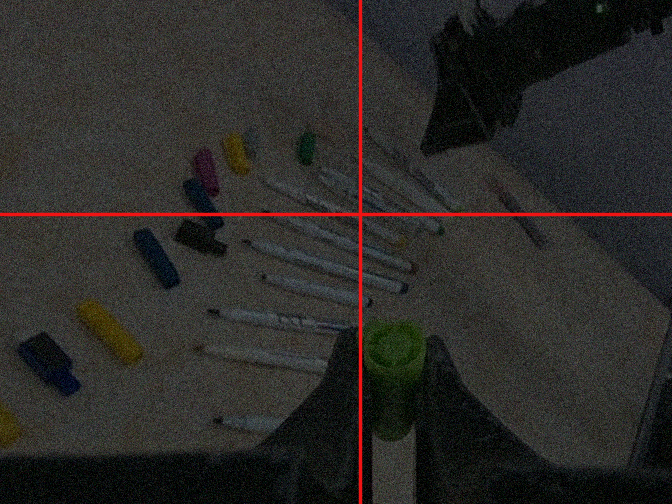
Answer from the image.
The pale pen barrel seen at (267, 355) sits 36.2 cm from the camera.
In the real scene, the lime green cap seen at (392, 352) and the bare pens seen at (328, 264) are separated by 32.2 cm, point to point.
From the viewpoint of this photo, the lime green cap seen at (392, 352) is 12.3 cm away.
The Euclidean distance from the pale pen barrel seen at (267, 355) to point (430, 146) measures 29.2 cm.
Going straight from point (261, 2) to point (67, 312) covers 51.1 cm.
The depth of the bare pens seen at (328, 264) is 44.5 cm.
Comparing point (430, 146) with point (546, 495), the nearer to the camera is point (546, 495).
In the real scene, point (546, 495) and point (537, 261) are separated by 62.0 cm, point to point.
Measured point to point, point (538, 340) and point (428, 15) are 49.6 cm apart.
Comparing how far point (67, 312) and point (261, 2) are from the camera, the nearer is point (67, 312).
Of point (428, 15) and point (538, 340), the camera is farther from point (428, 15).
